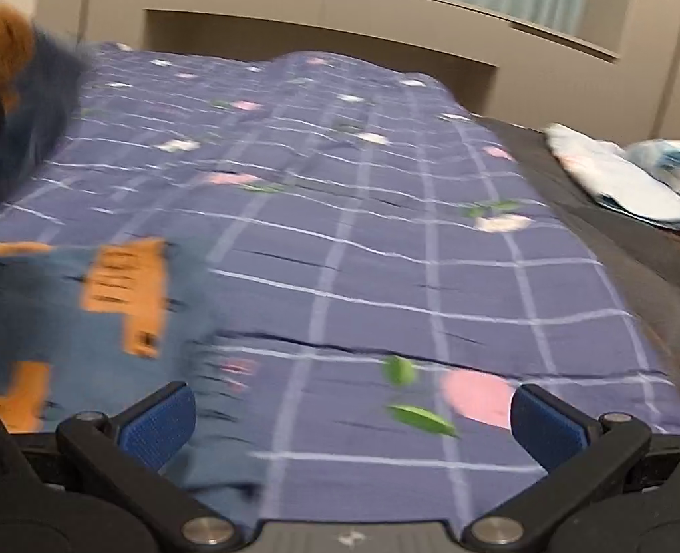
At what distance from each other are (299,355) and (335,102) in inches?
25.02

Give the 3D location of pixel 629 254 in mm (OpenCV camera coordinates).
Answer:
(379, -28, 568)

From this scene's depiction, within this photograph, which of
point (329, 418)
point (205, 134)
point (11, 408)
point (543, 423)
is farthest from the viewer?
point (205, 134)

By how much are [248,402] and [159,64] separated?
105.0 centimetres

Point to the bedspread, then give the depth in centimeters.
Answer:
(414,220), 41.0 centimeters

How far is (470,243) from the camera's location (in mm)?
387

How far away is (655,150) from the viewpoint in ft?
2.913

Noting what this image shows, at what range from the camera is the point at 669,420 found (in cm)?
22.9

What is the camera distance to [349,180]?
0.472 m

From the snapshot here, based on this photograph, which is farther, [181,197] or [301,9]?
[301,9]

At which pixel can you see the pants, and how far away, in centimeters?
(35, 313), 20.2 centimeters

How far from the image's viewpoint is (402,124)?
28.87 inches

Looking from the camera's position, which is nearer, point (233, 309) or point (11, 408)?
point (11, 408)

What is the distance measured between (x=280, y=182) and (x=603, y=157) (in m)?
0.838

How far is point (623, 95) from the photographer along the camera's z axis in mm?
1659

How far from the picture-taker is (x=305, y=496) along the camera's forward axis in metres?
0.157

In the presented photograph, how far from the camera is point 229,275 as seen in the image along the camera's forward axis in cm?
27.9

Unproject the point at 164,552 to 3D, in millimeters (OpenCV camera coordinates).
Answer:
(-24, 36, 55)

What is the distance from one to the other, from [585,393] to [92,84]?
2.810ft
